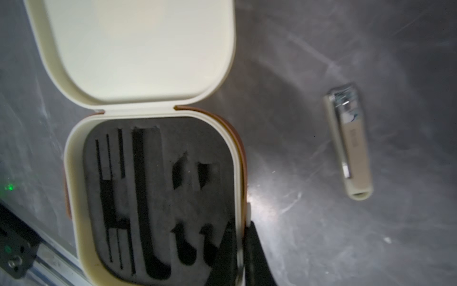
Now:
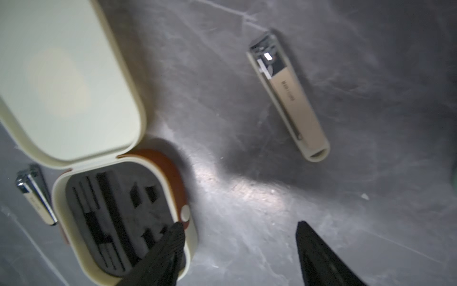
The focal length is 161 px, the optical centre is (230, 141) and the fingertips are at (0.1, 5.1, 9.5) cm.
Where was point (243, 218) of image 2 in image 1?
[276, 227]
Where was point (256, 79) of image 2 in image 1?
[324, 118]
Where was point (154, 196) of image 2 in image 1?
[205, 180]
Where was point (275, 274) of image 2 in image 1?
[289, 282]
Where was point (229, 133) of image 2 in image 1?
[286, 153]
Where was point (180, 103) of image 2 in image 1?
[253, 116]
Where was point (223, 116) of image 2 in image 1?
[286, 138]
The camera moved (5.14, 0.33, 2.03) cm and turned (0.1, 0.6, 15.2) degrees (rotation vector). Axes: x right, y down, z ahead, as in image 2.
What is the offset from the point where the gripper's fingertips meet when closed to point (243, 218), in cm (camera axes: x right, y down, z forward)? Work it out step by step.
Same point in image 1: (276, 227)
Lens distortion: small
Without the rotation = (276, 227) rotated by (-0.1, -0.6, -15.2) degrees = (295, 212)
Disparity in x = 295 - 243 = 52 px
Pixels from centre = 295 - 230 = 65 px
Depth = (focal length * move right - pixels from centre * move ahead) / disparity = (161 * 5.14 - 65 * 2.03) / 52 = (827.54 - 131.95) / 52 = 695.59 / 52 = 13.4 cm
Right of the camera: about 1.1 cm
Down from the camera: about 6.0 cm
From the fingertips = (right, down, depth) - fingertips = (1.1, 6.0, 13.4) - (0.1, 5.1, 9.5) = (1.0, 0.9, 3.9) cm
Is that point where the fingertips would close? no
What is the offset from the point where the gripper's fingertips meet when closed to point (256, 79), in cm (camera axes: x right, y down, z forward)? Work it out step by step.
Same point in image 1: (324, 118)
Lens distortion: small
Without the rotation = (324, 118) rotated by (-0.1, -0.6, -15.2) degrees = (313, 95)
Disparity in x = 313 - 256 = 57 px
Pixels from centre = 313 - 230 = 83 px
Depth = (focal length * move right - pixels from centre * move ahead) / disparity = (161 * 5.14 - 83 * 2.03) / 57 = (827.54 - 168.49) / 57 = 659.05 / 57 = 11.6 cm
Right of the camera: about 1.8 cm
Down from the camera: about -4.2 cm
From the fingertips = (right, down, depth) - fingertips = (1.8, -4.2, 11.6) - (0.1, 5.1, 9.5) = (1.7, -9.3, 2.1) cm
Is that point where the fingertips would close? no
